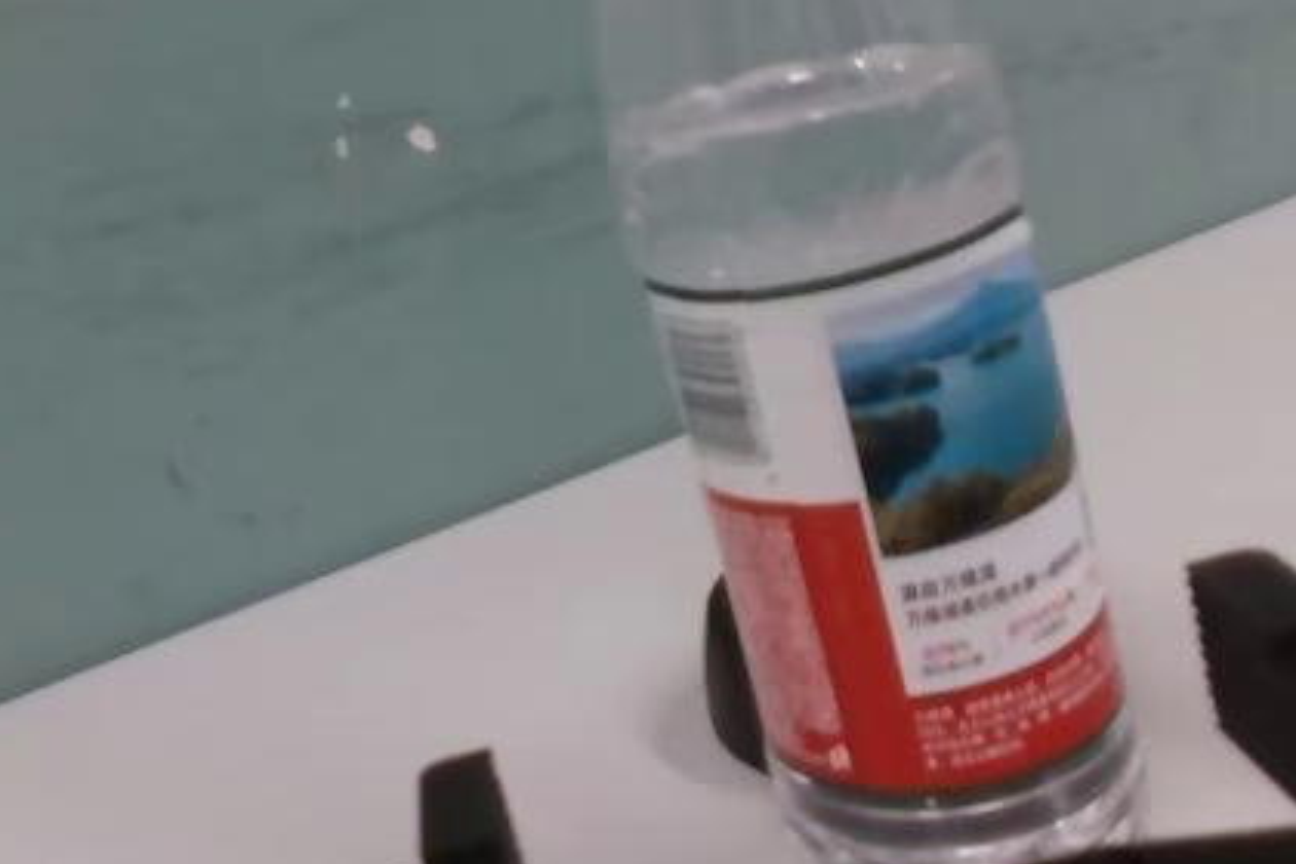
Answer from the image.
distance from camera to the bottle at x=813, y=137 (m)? 0.28 metres
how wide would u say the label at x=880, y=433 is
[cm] 6 centimetres
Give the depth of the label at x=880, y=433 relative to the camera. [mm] 288 millimetres
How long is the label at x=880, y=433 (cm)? 9 centimetres
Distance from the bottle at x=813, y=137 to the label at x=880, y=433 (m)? 0.05 metres
